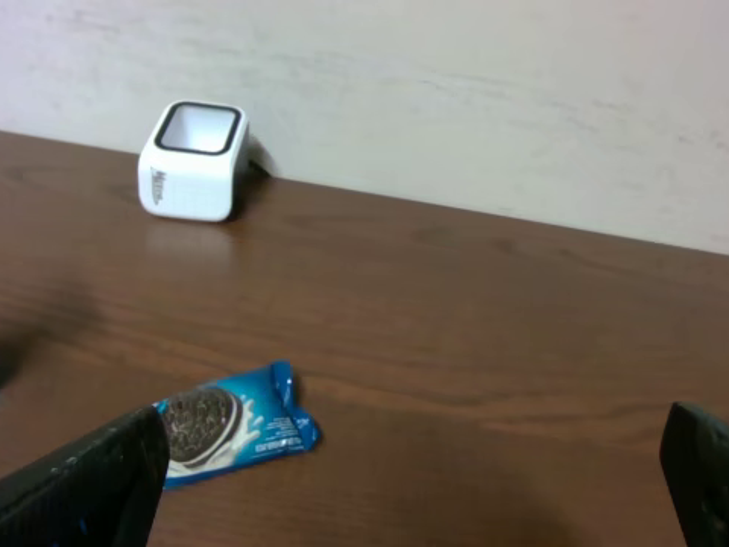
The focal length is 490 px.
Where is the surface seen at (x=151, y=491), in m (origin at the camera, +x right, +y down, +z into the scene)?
(-0.038, 0.040, 0.093)

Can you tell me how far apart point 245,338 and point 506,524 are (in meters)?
0.213

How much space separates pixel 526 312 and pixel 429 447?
0.183 meters

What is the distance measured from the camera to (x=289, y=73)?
1.830ft

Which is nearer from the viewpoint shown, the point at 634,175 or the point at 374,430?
the point at 374,430

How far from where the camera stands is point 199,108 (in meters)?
0.531

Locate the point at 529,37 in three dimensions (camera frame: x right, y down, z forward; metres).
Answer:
(0.173, -0.248, 0.501)

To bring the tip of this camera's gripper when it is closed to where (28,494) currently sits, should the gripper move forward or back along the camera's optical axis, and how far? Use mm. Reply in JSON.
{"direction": "back", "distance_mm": 25}

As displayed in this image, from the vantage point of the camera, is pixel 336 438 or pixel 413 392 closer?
pixel 336 438

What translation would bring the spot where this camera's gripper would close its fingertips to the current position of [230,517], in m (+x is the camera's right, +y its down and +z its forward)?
(-0.074, 0.086, 0.155)

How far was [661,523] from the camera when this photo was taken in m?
0.262

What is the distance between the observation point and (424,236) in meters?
0.530

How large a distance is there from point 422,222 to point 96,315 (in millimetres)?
332

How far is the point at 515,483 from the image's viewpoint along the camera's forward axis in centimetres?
27.8

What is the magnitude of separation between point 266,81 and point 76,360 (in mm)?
368

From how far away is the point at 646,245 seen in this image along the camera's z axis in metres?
0.576

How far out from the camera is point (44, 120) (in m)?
0.630

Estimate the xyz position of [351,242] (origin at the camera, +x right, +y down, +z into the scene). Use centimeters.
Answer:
(-1.2, -3.2, 50.3)

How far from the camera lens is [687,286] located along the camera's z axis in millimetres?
501

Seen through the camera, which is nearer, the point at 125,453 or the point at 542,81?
the point at 125,453

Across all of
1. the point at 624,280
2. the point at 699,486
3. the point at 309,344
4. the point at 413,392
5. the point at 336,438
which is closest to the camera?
the point at 699,486

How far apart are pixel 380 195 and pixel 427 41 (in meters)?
0.182

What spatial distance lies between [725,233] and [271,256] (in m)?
0.546

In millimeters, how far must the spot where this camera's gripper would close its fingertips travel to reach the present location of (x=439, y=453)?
214

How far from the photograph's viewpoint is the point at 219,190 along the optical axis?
18.99 inches

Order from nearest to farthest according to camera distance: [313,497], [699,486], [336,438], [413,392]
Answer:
[699,486]
[313,497]
[336,438]
[413,392]

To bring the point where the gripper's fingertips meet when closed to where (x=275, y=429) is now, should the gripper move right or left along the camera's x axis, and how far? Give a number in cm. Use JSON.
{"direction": "left", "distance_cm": 5.5}
